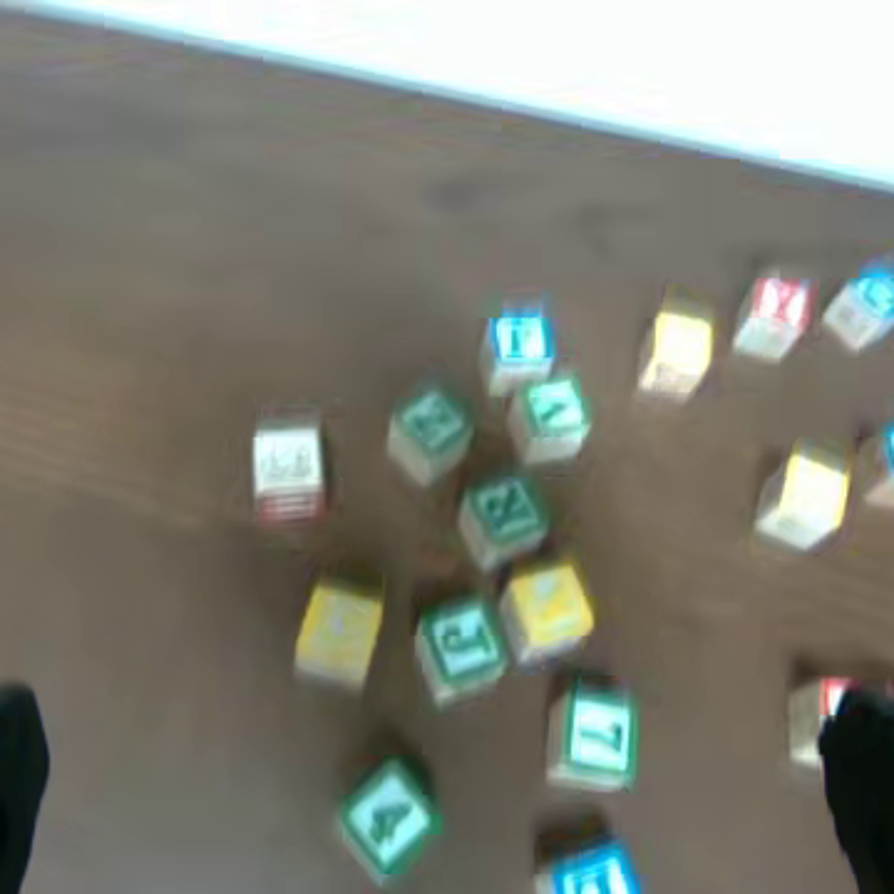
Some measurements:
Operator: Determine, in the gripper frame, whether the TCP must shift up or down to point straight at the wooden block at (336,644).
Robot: Down.
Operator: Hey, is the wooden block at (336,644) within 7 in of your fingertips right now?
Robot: No.
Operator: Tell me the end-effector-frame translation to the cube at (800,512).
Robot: 7.0 in to the right / 4.9 in down / 10.3 in forward.
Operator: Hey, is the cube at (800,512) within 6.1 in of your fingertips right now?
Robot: No.
